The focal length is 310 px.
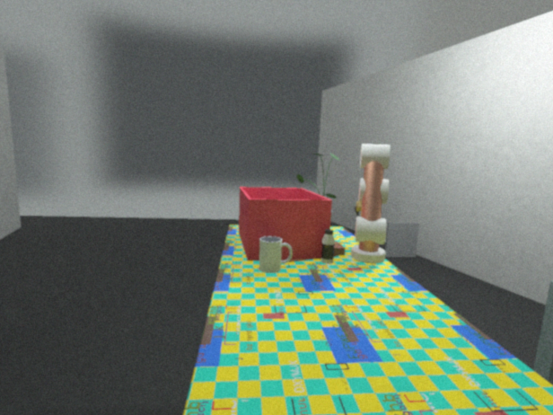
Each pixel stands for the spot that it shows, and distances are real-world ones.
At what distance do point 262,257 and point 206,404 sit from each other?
54.5 centimetres

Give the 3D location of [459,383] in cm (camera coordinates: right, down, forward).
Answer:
(31.1, 30.0, 52.9)

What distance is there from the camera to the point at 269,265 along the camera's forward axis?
0.98m

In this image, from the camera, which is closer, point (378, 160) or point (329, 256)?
point (329, 256)

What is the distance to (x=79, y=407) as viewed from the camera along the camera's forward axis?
1.45m

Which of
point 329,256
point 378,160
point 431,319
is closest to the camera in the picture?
point 431,319

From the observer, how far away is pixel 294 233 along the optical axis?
1105mm

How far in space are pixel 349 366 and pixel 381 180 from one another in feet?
2.51

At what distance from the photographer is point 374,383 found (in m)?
0.52

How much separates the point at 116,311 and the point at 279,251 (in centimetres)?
192.3

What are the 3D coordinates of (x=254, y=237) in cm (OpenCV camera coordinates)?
(-7.7, 10.6, 107.8)

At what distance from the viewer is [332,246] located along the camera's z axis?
1086mm

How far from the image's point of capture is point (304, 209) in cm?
109.7

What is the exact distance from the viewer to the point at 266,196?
146.2 cm

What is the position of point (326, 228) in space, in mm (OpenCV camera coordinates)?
(182, 78, 1126)

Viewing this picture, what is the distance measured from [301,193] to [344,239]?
0.963ft

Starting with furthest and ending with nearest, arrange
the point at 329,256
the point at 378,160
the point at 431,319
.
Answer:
the point at 378,160 → the point at 329,256 → the point at 431,319

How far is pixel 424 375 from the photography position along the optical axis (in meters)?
0.54

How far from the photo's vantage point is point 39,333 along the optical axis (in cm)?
200.9

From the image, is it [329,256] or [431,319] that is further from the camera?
[329,256]

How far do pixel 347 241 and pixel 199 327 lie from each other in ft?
4.38

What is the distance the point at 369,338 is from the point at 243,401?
30.5 centimetres
